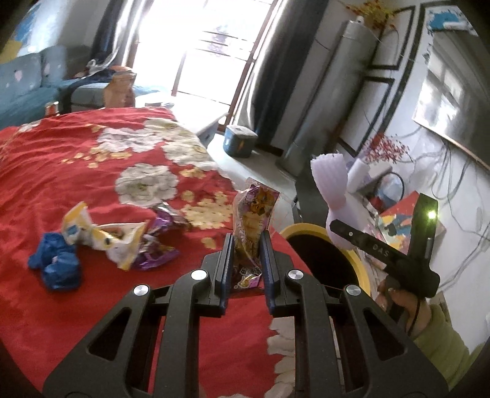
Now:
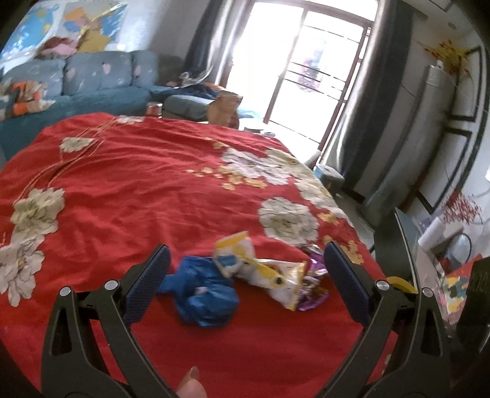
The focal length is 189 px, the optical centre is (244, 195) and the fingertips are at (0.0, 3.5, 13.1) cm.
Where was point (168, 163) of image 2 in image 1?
[49, 158]
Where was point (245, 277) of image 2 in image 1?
[89, 243]
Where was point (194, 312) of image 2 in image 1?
[50, 277]
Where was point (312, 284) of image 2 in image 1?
[149, 242]
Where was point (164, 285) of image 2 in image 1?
[34, 261]
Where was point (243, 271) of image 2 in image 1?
[85, 238]
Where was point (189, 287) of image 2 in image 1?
[47, 258]
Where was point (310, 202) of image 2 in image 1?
[173, 161]
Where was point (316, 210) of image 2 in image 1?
[178, 168]
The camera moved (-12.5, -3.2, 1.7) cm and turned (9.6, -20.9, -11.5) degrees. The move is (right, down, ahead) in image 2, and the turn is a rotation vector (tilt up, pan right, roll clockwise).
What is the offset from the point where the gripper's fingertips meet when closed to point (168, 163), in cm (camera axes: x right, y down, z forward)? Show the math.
Match in image 1: (49, 158)
Lens distortion: too large to triangulate
Estimated depth ≈ 33.0 cm
Right of the camera ≈ -14.3 cm
Down from the camera ≈ -6.0 cm
From the fingertips = (right, down, depth) - fingertips = (-14.3, -6.0, 33.0) - (0.0, 3.5, 13.1) = (-14.3, -9.5, 19.9) cm
Between the fingers? no
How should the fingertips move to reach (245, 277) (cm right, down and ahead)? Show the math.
Match in image 1: (89, 243)
Lens distortion: too large to triangulate
Estimated depth ≈ 18.5 cm
Right of the camera ≈ 0.1 cm
Down from the camera ≈ 8.7 cm
From the fingertips = (right, down, depth) - fingertips = (0.1, 8.7, 18.5) - (0.0, 3.5, 13.1) = (0.1, 5.2, 5.4) cm
Between the fingers? no
